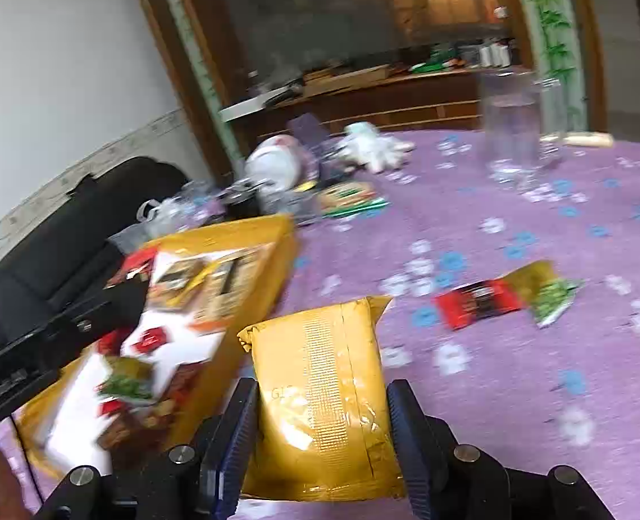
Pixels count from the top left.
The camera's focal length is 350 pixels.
[request] How far is pixel <64, 344> from where the picture was taken?
[reply] 11 cm.
[request] Depth estimate for pixel <75, 458>, please.
[reply] 22 cm.
[request] Tell me the distance from the viewpoint to pixel <196, 82>.
[reply] 154 cm.
[request] Could you estimate how far pixel <247, 487> is from the camera?
[reply] 10 cm.
